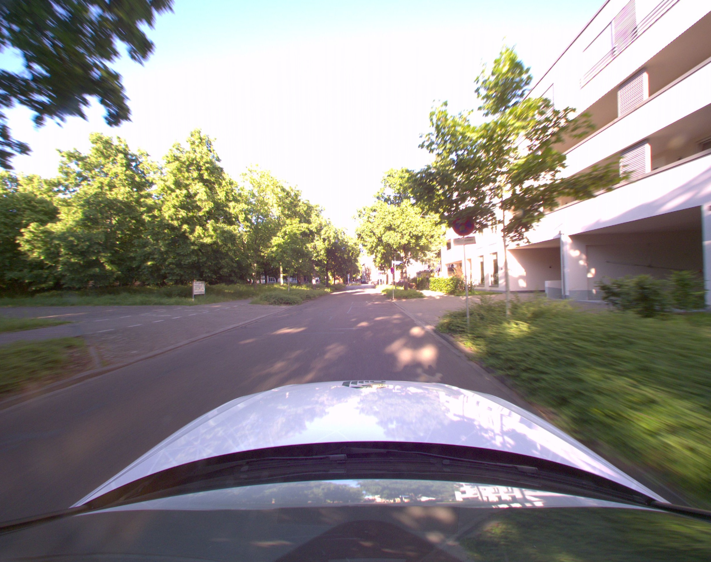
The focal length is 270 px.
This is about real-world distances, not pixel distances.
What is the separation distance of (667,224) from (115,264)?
3395 centimetres

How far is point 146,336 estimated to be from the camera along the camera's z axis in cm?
770

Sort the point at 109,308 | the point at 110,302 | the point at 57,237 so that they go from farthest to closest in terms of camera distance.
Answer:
the point at 57,237
the point at 110,302
the point at 109,308

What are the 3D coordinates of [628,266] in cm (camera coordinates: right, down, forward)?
(1505, -75, 1495)

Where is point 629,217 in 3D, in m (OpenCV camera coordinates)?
(11.57, -2.63, 11.45)

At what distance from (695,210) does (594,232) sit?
4.71 meters

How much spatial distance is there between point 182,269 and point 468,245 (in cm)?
2708

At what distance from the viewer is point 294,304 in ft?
62.4

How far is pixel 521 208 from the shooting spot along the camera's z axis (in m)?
7.21

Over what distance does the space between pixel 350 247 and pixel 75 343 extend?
3538 centimetres

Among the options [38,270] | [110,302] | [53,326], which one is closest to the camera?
[53,326]

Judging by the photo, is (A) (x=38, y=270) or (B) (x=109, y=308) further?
(A) (x=38, y=270)

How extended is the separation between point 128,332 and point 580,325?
11.1 m

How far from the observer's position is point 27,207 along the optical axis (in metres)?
21.7

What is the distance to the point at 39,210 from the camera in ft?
72.8

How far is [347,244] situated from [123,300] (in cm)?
2861

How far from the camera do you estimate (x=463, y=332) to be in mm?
6667

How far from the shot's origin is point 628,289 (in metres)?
7.71

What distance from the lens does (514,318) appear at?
5.50m

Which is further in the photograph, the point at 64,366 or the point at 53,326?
the point at 53,326

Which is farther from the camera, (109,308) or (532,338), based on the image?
(109,308)

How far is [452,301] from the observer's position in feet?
57.3

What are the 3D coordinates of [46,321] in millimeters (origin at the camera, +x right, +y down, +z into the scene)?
(-10466, 1388, 8864)
